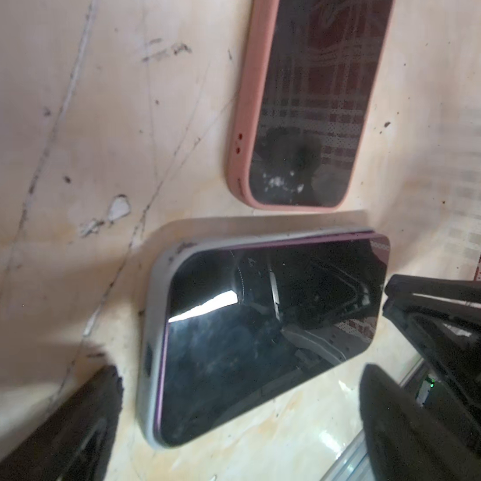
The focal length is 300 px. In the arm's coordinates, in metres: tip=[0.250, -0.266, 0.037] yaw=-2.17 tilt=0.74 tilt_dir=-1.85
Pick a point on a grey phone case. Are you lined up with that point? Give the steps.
Grey phone case: at (156, 301)
Where the gripper would land, going straight down: (207, 357)
Error right in the image ≈ -0.015 m
Error up in the image ≈ 0.024 m
Image right, in the arm's axes = (cos(yaw), sin(yaw)) = (cos(-2.17), sin(-2.17)) = (-0.564, -0.826)
Image up, in the arm's axes = (-sin(yaw), cos(yaw)) = (0.826, -0.564)
Move = error right × image right + error up × image up = -0.015 × (-0.564, -0.826) + 0.024 × (0.826, -0.564) = (0.028, -0.001) m
New position = tip + move = (0.250, -0.266) + (0.028, -0.001) = (0.278, -0.267) m
Distance to move = √(0.028² + (-0.001)²) = 0.028 m
Lined up (within 0.02 m)? 0.028 ≥ 0.02, so no
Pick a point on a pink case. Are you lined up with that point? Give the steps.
Pink case: at (309, 83)
Where the gripper would land, going straight down: (207, 357)
Error right in the image ≈ 0.048 m
Error up in the image ≈ 0.090 m
Image right, in the arm's axes = (cos(yaw), sin(yaw)) = (cos(-2.17), sin(-2.17)) = (-0.564, -0.826)
Image up, in the arm's axes = (-sin(yaw), cos(yaw)) = (0.826, -0.564)
Move = error right × image right + error up × image up = 0.048 × (-0.564, -0.826) + 0.090 × (0.826, -0.564) = (0.047, -0.090) m
New position = tip + move = (0.250, -0.266) + (0.047, -0.090) = (0.297, -0.356) m
Distance to move = √(0.047² + (-0.090)²) = 0.102 m
Lined up (within 0.02 m)? 0.102 ≥ 0.02, so no
